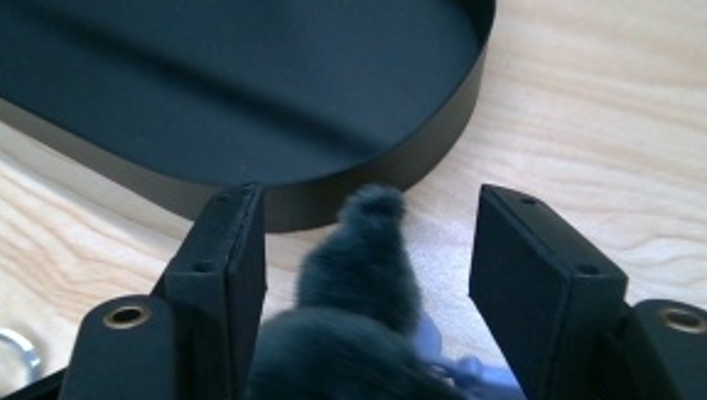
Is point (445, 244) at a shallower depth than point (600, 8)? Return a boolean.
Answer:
True
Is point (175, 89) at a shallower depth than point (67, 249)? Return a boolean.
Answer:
False
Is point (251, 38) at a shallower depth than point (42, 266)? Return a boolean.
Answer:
False
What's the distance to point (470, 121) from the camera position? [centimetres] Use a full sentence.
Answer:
Along the camera's viewing axis, point (470, 121) is 19.4 centimeters out.
